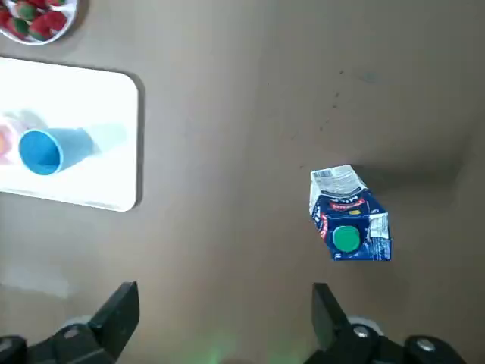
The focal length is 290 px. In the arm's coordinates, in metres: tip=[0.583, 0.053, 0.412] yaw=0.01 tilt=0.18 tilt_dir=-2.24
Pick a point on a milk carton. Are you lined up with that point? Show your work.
Milk carton: pixel (349, 215)
Going straight down, the gripper lands at: (264, 157)
Error right in the picture ≈ 0.114 m
Error up in the picture ≈ -0.038 m
Picture right, in the arm's axes = (cos(yaw), sin(yaw)) = (cos(0.01), sin(0.01)) = (1.000, 0.010)
Picture up, in the arm's axes = (-sin(yaw), cos(yaw)) = (-0.010, 1.000)
Move = error right × picture right + error up × picture up = 0.114 × (1.000, 0.010) + (-0.038) × (-0.010, 1.000) = (0.114, -0.037) m
Target = tip + move = (0.583, 0.053) + (0.114, -0.037) = (0.697, 0.016) m
Length of the move = √(0.114² + (-0.037)²) = 0.120 m
Lined up (within 0.02 m)? 0.120 ≥ 0.02, so no
